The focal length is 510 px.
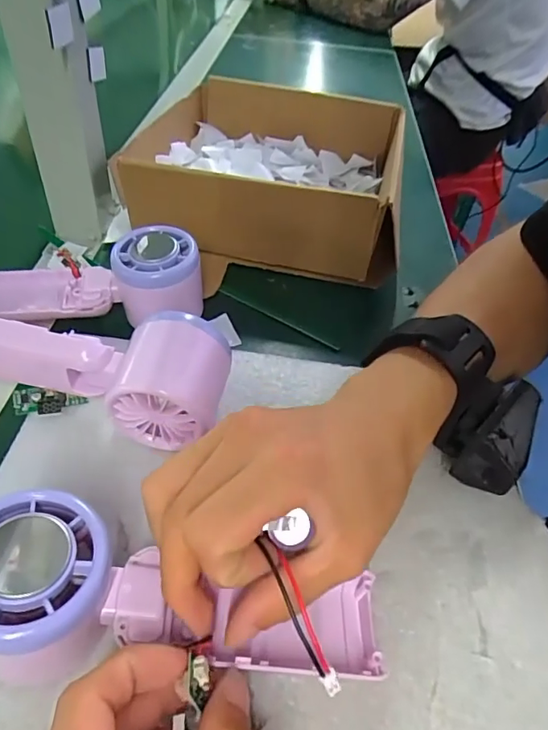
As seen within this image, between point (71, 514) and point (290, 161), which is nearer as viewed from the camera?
point (71, 514)

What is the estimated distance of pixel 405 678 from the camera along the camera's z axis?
0.683 ft

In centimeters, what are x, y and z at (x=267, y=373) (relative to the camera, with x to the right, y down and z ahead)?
(-0.4, 0.5, 31.2)

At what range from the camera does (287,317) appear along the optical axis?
0.373 metres

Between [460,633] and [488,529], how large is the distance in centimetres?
5.7

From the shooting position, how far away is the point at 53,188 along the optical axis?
393 millimetres

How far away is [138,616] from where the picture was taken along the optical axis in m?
0.188

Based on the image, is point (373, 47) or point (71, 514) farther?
point (373, 47)

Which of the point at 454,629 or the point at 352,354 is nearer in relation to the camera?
the point at 454,629

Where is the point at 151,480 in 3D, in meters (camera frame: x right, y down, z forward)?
(-0.049, 0.046, 0.200)

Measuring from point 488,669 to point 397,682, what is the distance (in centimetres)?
3.9

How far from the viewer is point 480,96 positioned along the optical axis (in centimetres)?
115.8

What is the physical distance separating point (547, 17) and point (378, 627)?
49.02 inches

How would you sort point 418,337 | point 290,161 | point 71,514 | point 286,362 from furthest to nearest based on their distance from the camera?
point 290,161
point 286,362
point 418,337
point 71,514

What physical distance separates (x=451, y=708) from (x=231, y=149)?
46.3 cm

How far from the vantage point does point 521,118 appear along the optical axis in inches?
47.94

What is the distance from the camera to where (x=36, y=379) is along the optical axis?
268 millimetres

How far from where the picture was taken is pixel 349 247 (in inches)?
15.04

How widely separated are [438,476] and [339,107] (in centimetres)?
39.2

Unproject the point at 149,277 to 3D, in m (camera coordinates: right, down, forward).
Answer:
(-0.077, -0.054, 0.309)

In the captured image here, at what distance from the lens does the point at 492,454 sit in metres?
0.253

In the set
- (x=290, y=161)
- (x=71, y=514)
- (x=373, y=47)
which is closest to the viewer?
(x=71, y=514)

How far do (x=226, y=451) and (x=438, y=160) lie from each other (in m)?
1.288
